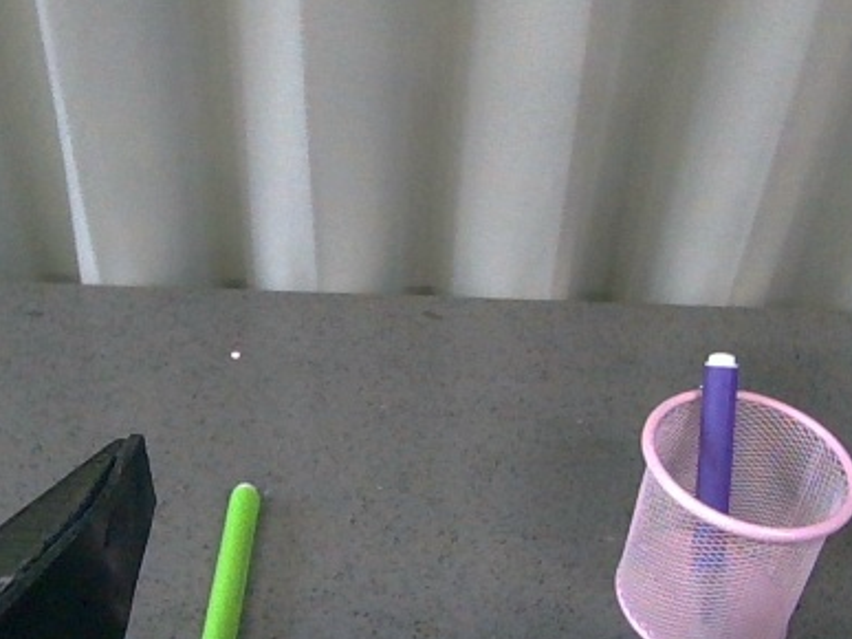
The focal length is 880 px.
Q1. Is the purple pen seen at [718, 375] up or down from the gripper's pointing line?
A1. Down

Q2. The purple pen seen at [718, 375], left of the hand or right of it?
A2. Right

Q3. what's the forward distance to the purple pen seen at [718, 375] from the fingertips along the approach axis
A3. Roughly 0.242 meters

